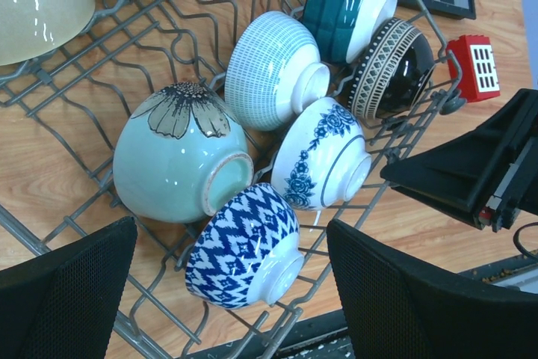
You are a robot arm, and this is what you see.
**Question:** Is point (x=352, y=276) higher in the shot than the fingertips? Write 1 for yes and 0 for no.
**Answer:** 0

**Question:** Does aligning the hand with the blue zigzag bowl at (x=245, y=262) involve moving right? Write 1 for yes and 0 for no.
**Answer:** 1

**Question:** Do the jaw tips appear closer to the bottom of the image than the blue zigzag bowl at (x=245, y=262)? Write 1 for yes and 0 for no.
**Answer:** 0

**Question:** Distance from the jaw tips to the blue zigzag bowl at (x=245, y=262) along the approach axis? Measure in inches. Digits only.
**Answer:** 0.9

